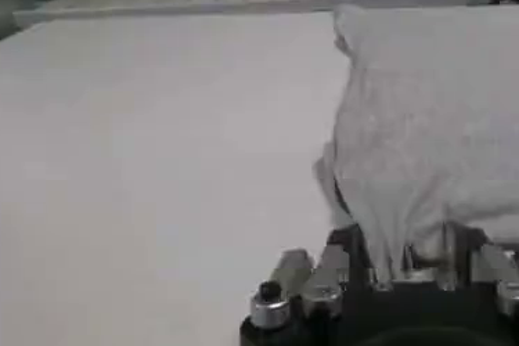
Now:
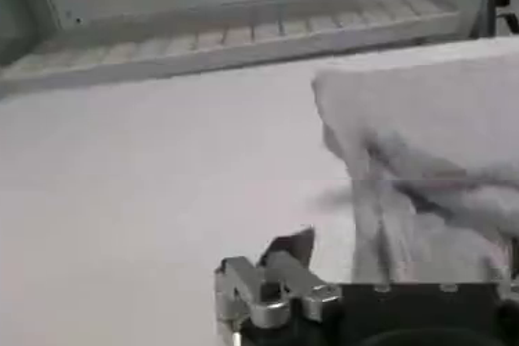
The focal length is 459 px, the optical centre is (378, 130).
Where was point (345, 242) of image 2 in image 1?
[322, 137]
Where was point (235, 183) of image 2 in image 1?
[240, 93]
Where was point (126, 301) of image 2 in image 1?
[144, 159]
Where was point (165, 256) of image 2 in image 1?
[177, 135]
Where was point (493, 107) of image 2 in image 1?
[471, 57]
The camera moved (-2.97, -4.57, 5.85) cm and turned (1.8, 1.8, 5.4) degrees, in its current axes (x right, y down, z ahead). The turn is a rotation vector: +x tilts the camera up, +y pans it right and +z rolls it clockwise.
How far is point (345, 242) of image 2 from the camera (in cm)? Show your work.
Match in image 1: (322, 137)
Lens distortion: small
Corrected for the turn = (322, 137) rotated by (-1.8, -1.8, -5.4) degrees = (309, 157)
Parallax in y = 157 - 242 = -85 px
Pixels from centre = 157 - 130 = 27 px
Depth = (focal length * move down - pixels from centre * move ahead) / parallax = (459 * (-4.57) - 27 * 5.85) / (-85) = (-2097.63 - 157.95) / (-85) = -2255.58 / (-85) = 26.5 cm
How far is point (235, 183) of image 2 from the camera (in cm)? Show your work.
Match in image 1: (240, 93)
Lens distortion: small
Corrected for the turn = (240, 93) rotated by (-1.8, -1.8, -5.4) degrees = (222, 121)
Parallax in y = 121 - 183 = -62 px
Pixels from centre = 121 - 130 = -9 px
Depth = (focal length * move down - pixels from centre * move ahead) / parallax = (459 * (-4.57) - (-9) * 5.85) / (-62) = (-2097.63 - (-52.65)) / (-62) = -2044.98 / (-62) = 33.0 cm
